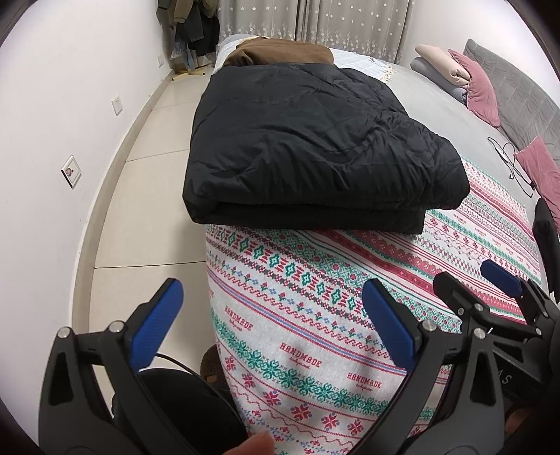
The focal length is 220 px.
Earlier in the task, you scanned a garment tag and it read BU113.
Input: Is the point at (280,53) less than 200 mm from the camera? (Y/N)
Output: N
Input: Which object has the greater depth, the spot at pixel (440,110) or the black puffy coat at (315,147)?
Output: the spot at pixel (440,110)
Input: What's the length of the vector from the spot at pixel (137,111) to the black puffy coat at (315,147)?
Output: 1391 mm
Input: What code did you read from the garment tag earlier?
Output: The garment tag read BU113.
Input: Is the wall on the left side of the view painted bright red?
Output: No, the wall on the left is white.
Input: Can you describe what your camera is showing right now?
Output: I see a bed or similar surface with a patterned cover and a puffy black item on it, next to a white wall and a tiled floor, with black and blue gripper parts in the foreground.
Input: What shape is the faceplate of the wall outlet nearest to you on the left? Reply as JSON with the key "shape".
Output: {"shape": "square"}
